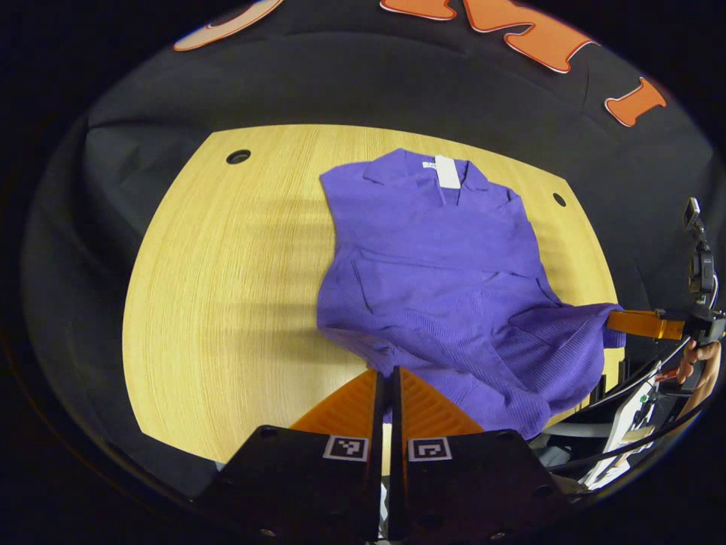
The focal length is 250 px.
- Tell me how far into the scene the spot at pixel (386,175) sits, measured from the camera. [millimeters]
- 444 mm
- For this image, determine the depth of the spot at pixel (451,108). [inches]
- 16.2 in
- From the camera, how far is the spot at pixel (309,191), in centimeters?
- 42.1 cm
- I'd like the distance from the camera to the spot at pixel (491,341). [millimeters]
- 316 mm
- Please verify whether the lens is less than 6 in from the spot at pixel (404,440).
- Yes
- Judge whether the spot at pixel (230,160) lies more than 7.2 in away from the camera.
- Yes
